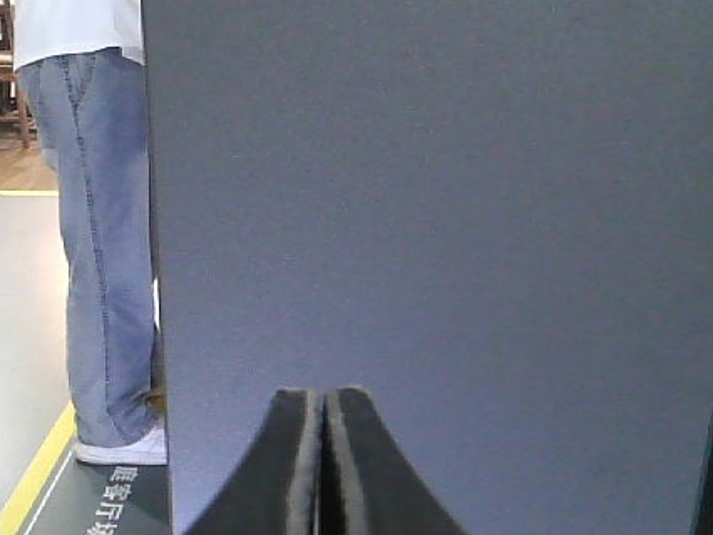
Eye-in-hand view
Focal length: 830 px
What's the as-the-crow-flies distance from the point at (297, 54) to the point at (138, 473)?
Options: 689 mm | 1428 mm
=> 1428 mm
is the point at (41, 484) nearer to camera compared to the point at (278, 49)
Options: Yes | No
=> No
What is the depth value of the point at (138, 473)?
Options: 3798 mm | 1731 mm
=> 1731 mm
Along the camera's optical axis, how much farther is the point at (348, 14) than the point at (420, 534)?
Options: 394 mm | 601 mm | 917 mm
=> 394 mm
Range to the point at (210, 134)?
Options: 499 mm | 898 mm
=> 499 mm
What's the depth of the point at (297, 54) in this frame?
Options: 881 mm | 2927 mm | 483 mm | 1605 mm
=> 483 mm
Measure how far the point at (278, 49) and the point at (210, 134) are from each other.
Options: 96 mm | 66 mm
=> 66 mm
